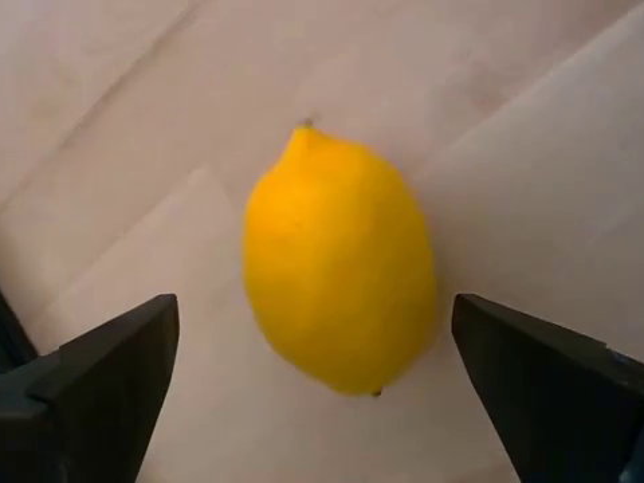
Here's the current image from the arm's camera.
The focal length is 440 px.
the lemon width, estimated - 57 mm
